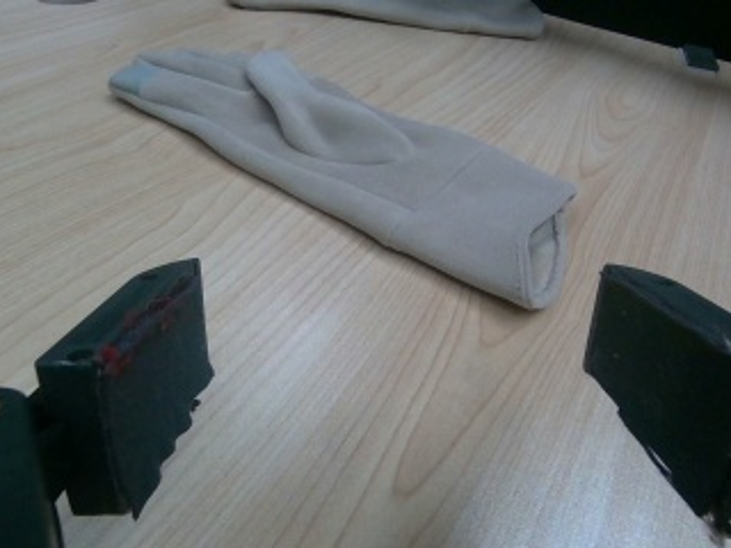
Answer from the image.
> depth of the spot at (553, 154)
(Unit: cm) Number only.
25.9
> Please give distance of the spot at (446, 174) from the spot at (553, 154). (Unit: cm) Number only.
7.3
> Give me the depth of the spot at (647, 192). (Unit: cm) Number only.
24.0
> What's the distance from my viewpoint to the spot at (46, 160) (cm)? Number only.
21.4
